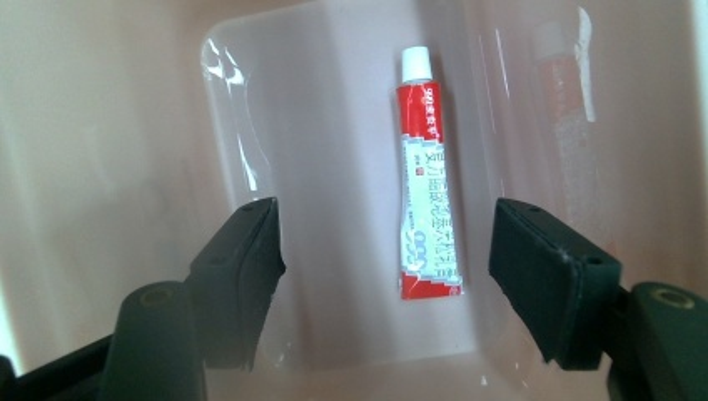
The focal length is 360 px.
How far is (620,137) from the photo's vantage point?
0.614 feet

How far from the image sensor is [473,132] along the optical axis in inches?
7.60

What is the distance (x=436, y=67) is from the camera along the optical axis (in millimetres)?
191

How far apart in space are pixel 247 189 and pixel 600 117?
0.630 feet

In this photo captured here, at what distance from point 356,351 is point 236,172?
124mm

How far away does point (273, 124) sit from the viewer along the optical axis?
0.659 feet

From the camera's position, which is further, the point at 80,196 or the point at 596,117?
the point at 596,117

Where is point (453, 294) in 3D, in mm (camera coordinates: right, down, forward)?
(54, 51, 195)

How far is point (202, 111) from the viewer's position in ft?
0.642

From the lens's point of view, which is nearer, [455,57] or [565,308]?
[565,308]

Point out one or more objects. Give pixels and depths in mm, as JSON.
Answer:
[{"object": "tube", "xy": [429, 186], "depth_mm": 186}]

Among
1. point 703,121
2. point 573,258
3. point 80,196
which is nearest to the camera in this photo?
point 573,258

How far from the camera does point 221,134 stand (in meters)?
0.202

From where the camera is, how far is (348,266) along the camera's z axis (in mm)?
206

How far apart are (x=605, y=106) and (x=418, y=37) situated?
10.3cm

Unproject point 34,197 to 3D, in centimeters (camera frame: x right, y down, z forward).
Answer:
(-8.4, -0.1, 9.5)

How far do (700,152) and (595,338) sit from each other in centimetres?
17.8

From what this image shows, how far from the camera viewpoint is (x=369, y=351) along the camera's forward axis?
0.211 meters
